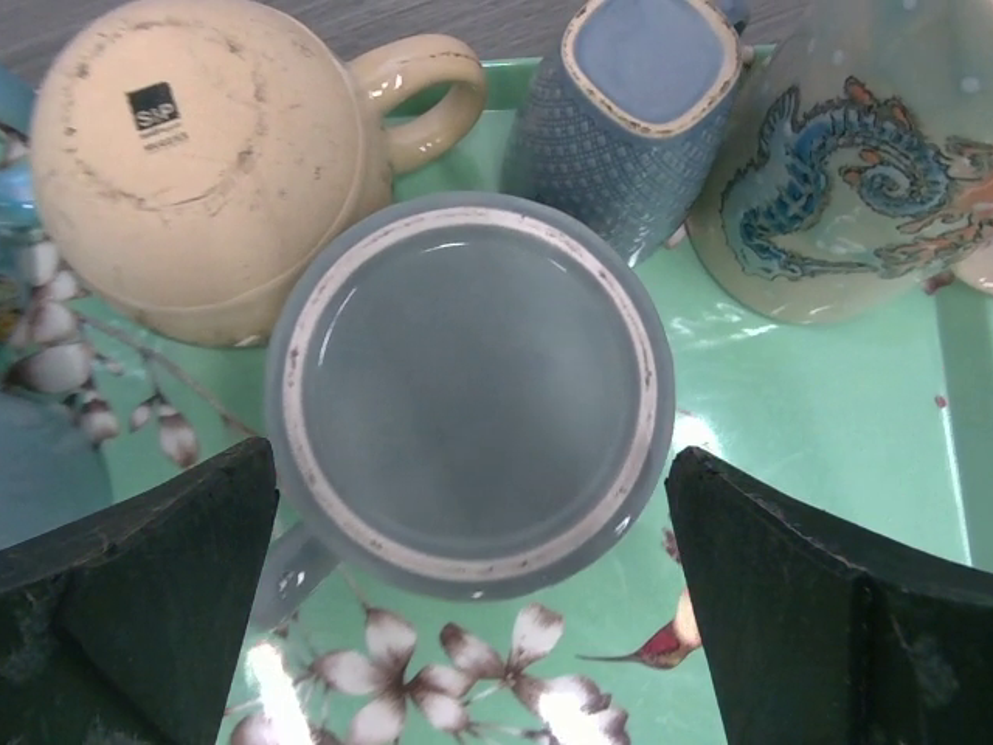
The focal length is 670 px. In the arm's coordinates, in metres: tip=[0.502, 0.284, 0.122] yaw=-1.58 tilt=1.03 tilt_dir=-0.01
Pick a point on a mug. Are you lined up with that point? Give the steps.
Mug: at (937, 115)
Going straight down, the gripper lands at: (471, 463)
Offset right in the picture ≈ 0.098 m
Offset up in the picture ≈ 0.070 m
Picture right, in the arm's axes = (cos(yaw), sin(yaw)) = (cos(-1.58), sin(-1.58)) = (-0.009, -1.000)
Picture up, in the arm's axes = (-sin(yaw), cos(yaw)) = (1.000, -0.009)
Move = offset right * picture right + offset up * picture up = 0.098 * (-0.009, -1.000) + 0.070 * (1.000, -0.009) = (0.069, -0.099) m
Goal = tip + move = (0.502, 0.284) + (0.069, -0.099) = (0.571, 0.185) m
Length of the move = sqrt(0.069^2 + (-0.099)^2) = 0.121 m
Lined up (within 0.02 m)? 0.121 >= 0.02, so no
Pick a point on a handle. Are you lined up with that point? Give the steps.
Handle: at (425, 61)
Going straight down, the gripper lands at: (471, 463)
Offset right in the picture ≈ -0.013 m
Offset up in the picture ≈ 0.118 m
Picture right, in the arm's axes = (cos(yaw), sin(yaw)) = (cos(-1.58), sin(-1.58)) = (-0.009, -1.000)
Picture up, in the arm's axes = (-sin(yaw), cos(yaw)) = (1.000, -0.009)
Move = offset right * picture right + offset up * picture up = -0.013 * (-0.009, -1.000) + 0.118 * (1.000, -0.009) = (0.118, 0.012) m
Goal = tip + move = (0.502, 0.284) + (0.118, 0.012) = (0.620, 0.296) m
Length of the move = sqrt(0.118^2 + 0.012^2) = 0.119 m
Lined up (within 0.02 m)? 0.119 >= 0.02, so no
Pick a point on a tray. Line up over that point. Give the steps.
Tray: at (855, 410)
Going straight down, the gripper lands at: (471, 463)
Offset right in the picture ≈ 0.143 m
Offset up in the picture ≈ 0.022 m
Picture right, in the arm's axes = (cos(yaw), sin(yaw)) = (cos(-1.58), sin(-1.58)) = (-0.009, -1.000)
Picture up, in the arm's axes = (-sin(yaw), cos(yaw)) = (1.000, -0.009)
Move = offset right * picture right + offset up * picture up = 0.143 * (-0.009, -1.000) + 0.022 * (1.000, -0.009) = (0.021, -0.143) m
Goal = tip + move = (0.502, 0.284) + (0.021, -0.143) = (0.523, 0.141) m
Length of the move = sqrt(0.021^2 + (-0.143)^2) = 0.145 m
Lined up before the move (within 0.02 m)? 0.145 >= 0.02, so no
